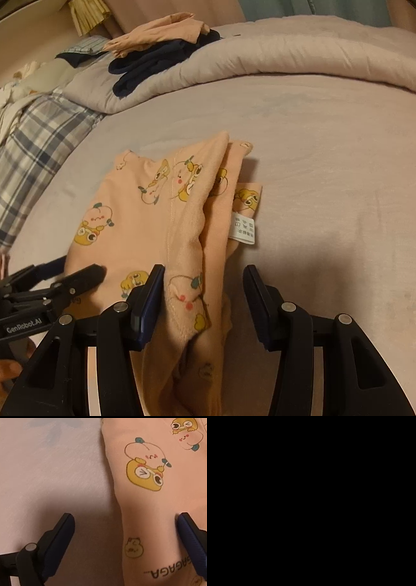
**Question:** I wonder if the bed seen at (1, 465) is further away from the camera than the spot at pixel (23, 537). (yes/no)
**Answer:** yes

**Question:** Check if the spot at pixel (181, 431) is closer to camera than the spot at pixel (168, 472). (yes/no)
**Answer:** no

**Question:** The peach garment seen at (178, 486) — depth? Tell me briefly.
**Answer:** It's 4.2 in away.

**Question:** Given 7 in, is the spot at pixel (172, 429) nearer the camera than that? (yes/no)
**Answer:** yes

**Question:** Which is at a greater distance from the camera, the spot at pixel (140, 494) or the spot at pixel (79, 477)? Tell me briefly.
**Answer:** the spot at pixel (79, 477)

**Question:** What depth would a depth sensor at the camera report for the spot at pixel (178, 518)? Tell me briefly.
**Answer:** Maybe 3.7 in.

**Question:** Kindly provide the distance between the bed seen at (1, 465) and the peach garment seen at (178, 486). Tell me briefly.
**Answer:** Just about 6.6 in.

